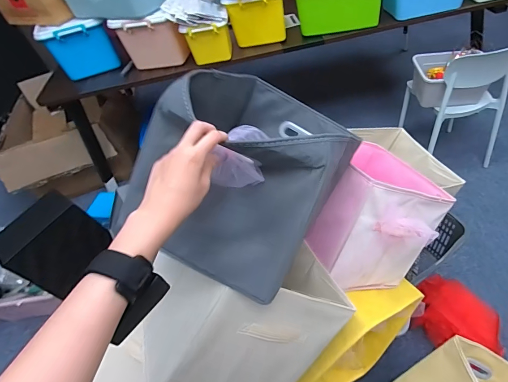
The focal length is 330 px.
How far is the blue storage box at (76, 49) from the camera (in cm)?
148.0
